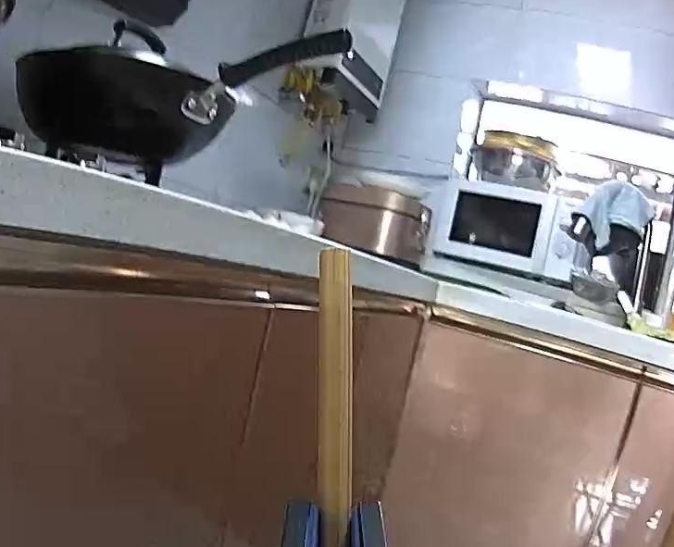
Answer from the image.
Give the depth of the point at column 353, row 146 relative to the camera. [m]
1.81 m
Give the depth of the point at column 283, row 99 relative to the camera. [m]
1.53 m
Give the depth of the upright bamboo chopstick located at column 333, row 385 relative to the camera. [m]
0.13 m
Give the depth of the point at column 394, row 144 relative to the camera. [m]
1.78 m
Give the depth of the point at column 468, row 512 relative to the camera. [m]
1.07 m
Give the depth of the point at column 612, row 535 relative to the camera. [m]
0.94 m
